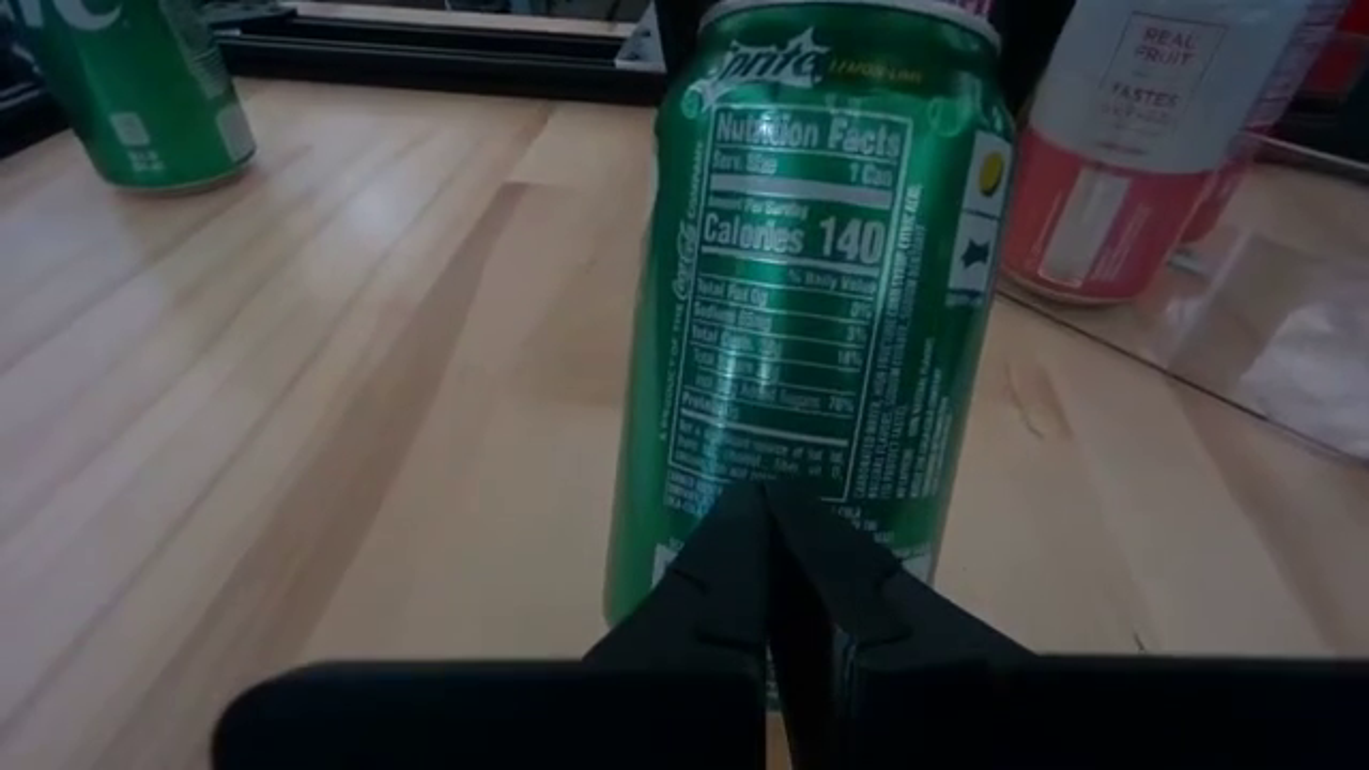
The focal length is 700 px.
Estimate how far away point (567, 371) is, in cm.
23.6
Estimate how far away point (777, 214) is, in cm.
10.2
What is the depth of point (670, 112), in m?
0.111
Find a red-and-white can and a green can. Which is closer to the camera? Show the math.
Red-and-white can: pixel (1132, 148), depth ≈ 22.6 cm
Green can: pixel (824, 300), depth ≈ 10.2 cm
Depths: 10.2 < 22.6
Closer to the camera: green can
